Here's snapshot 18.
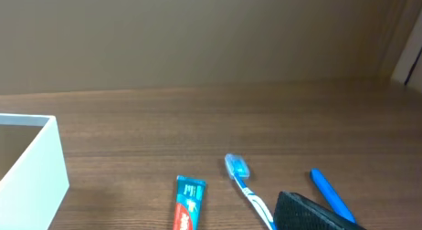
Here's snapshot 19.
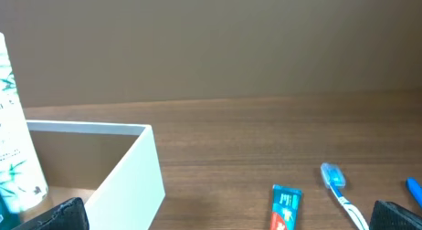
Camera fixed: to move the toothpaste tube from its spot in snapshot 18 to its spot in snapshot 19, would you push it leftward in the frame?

no

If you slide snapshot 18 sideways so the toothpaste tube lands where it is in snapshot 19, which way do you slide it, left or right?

right

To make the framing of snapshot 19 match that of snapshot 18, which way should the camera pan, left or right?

right

